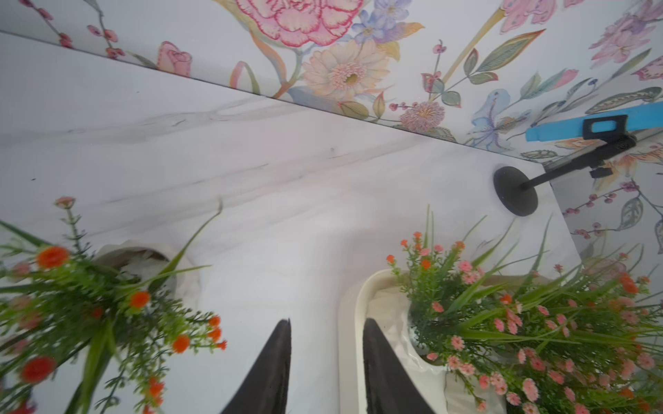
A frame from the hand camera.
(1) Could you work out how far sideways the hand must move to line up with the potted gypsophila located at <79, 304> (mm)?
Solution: Around 146 mm left.
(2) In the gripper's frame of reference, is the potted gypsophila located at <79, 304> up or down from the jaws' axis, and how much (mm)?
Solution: It's 24 mm down in the gripper's frame.
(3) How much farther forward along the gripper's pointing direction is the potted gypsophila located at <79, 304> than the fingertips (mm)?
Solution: About 34 mm, forward only.
